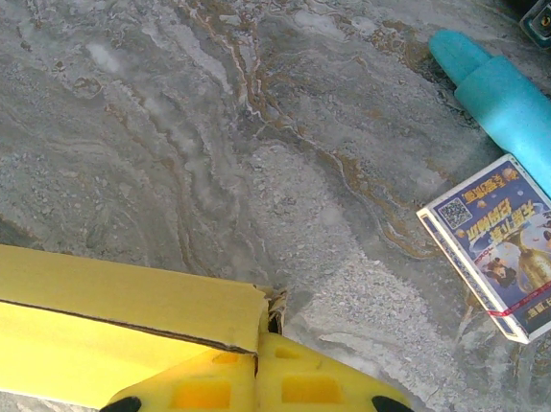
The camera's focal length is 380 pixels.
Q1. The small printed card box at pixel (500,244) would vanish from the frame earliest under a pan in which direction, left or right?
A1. Left.

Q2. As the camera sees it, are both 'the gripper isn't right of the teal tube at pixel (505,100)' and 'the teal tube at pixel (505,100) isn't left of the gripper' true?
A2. Yes.

